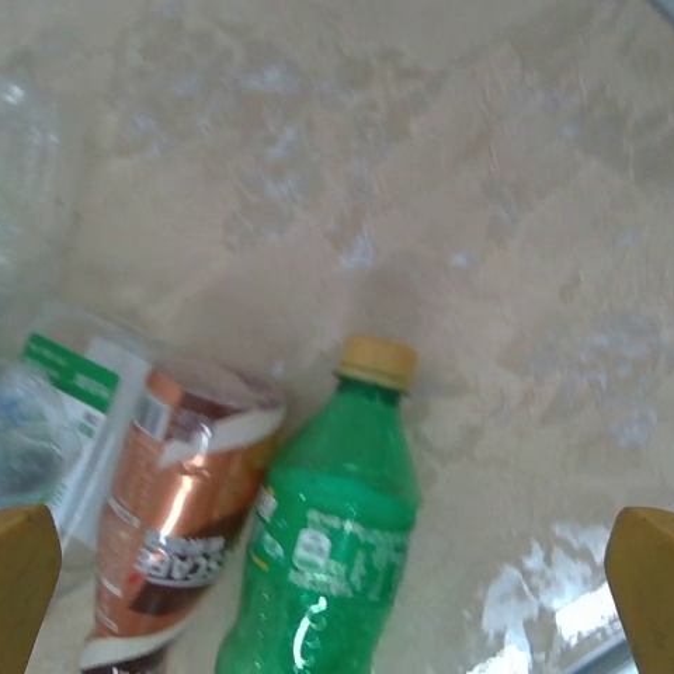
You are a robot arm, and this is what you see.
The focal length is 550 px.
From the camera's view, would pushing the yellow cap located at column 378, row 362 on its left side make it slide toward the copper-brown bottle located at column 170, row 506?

No

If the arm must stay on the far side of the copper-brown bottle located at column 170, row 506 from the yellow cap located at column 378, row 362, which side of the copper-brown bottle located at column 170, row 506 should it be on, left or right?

Left

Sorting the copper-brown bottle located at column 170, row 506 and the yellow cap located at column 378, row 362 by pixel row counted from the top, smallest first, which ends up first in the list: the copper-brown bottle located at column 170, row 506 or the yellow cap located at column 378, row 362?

The yellow cap

